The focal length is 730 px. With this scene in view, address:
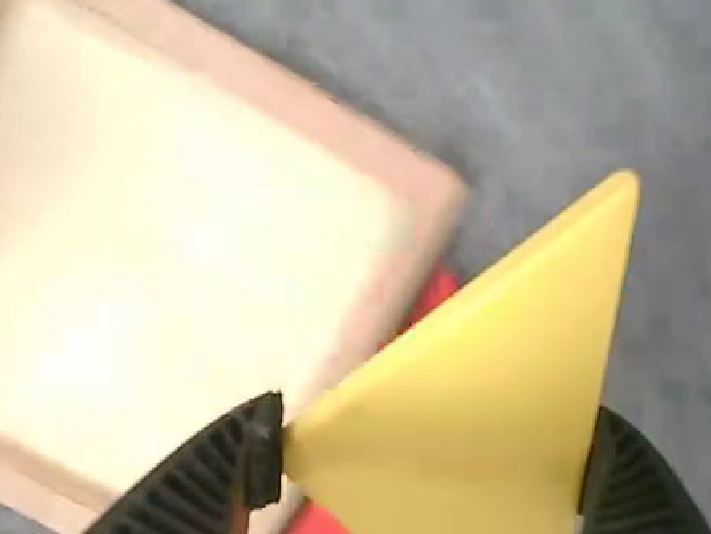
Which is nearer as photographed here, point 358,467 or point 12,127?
point 358,467

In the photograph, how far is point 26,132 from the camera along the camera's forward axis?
0.176 meters

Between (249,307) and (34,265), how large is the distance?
53 mm

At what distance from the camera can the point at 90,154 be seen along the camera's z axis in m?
0.176

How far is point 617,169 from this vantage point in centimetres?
18.1

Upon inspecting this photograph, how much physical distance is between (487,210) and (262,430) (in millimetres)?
95

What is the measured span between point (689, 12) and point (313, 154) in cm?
9.7

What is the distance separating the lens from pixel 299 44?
6.95 inches

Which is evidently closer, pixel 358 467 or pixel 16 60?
pixel 358 467

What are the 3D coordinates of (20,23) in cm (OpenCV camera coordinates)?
(-7.8, -5.7, 17.4)

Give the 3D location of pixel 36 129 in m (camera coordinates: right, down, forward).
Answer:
(-0.076, -0.033, 0.176)

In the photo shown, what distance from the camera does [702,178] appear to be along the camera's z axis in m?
0.183

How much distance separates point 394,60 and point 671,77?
0.068m

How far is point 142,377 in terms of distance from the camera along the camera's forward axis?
0.595 feet

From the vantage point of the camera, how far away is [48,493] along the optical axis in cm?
18.0

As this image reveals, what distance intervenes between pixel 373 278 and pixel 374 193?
2.0 cm

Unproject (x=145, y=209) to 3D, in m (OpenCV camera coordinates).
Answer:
(-0.051, -0.014, 0.178)

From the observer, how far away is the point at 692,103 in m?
0.181

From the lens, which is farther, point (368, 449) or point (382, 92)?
point (382, 92)

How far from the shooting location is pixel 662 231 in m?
0.184
